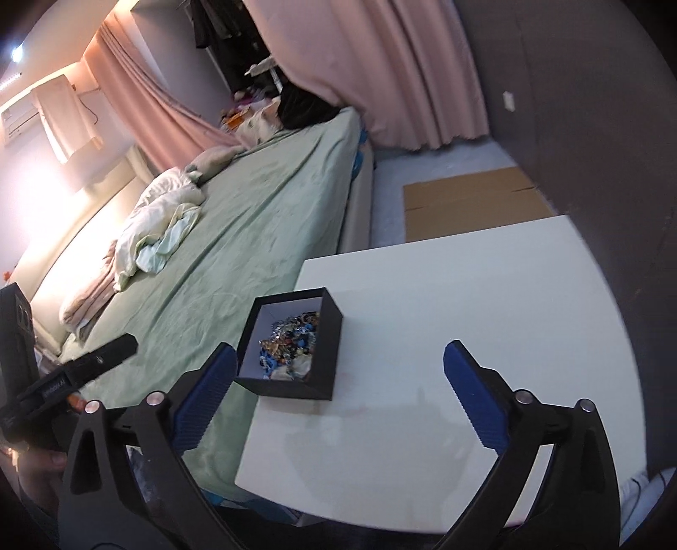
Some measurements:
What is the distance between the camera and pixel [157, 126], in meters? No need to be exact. 1.58 m.
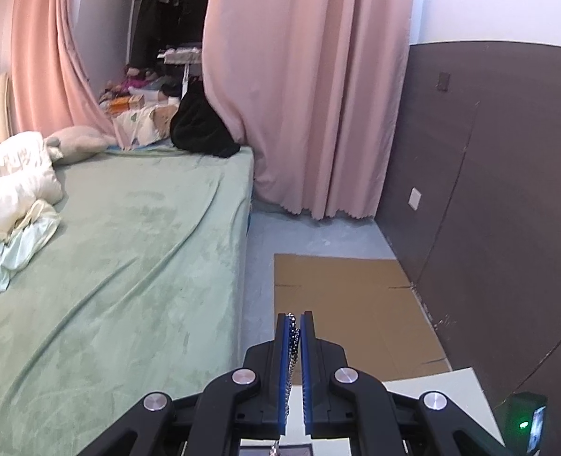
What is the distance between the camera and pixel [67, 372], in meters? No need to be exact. 0.36 m.
